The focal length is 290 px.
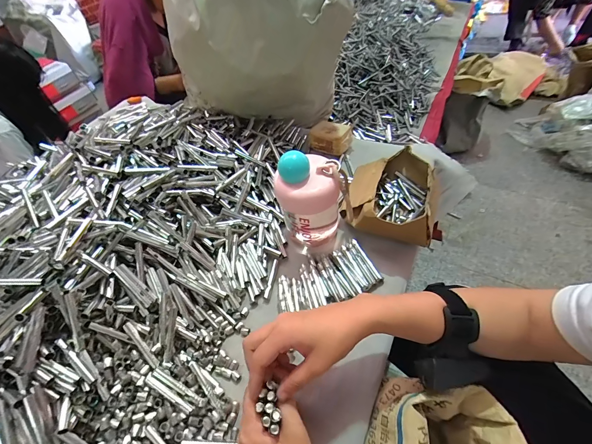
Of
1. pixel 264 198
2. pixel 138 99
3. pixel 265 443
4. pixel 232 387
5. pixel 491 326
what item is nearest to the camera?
pixel 265 443

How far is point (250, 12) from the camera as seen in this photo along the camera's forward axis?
48.3cm

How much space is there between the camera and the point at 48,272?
360 mm

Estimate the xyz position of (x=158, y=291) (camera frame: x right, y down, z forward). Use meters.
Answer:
(-0.188, 0.094, 0.400)

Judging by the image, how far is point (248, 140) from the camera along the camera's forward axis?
0.635 meters

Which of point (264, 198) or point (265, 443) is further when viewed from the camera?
point (264, 198)

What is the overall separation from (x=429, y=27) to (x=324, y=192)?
6.373 feet

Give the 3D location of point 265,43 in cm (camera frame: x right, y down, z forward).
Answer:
(-5.2, -30.1, 49.6)

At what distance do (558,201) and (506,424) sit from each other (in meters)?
1.445

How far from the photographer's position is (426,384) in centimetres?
30.3

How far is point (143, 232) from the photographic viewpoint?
42.4 centimetres

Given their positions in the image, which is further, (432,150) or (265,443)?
(432,150)

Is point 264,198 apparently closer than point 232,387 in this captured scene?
No

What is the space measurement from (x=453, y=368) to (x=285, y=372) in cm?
17.7

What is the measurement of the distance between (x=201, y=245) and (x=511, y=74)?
250.8 centimetres

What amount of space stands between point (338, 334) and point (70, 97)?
2.336m

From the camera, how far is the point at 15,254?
1.190 ft

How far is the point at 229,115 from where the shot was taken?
0.679 meters

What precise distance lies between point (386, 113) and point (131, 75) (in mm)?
976

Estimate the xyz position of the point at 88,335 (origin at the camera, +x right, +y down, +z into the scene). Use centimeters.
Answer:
(-24.3, 13.3, 34.4)

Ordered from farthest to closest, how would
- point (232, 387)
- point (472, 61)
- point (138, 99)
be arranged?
point (472, 61)
point (138, 99)
point (232, 387)

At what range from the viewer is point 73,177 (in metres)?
0.453

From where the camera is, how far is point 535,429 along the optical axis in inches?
12.92
